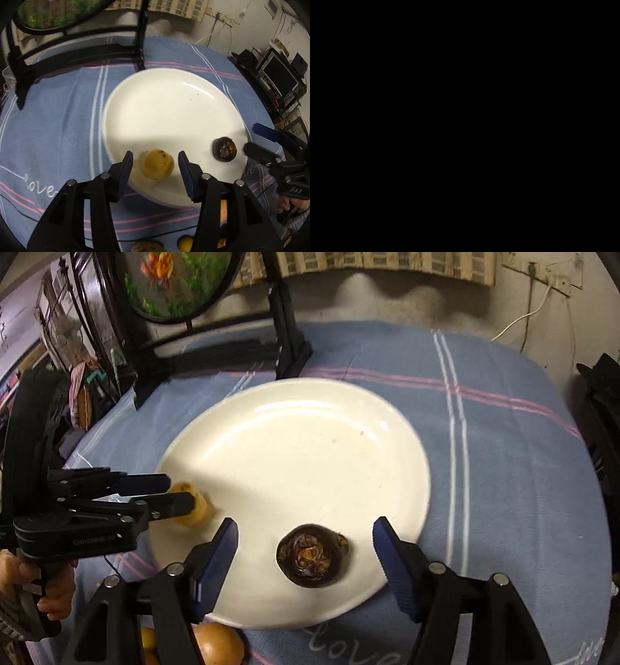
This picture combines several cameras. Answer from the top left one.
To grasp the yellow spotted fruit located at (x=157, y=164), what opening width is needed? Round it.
I'd estimate 4 cm.

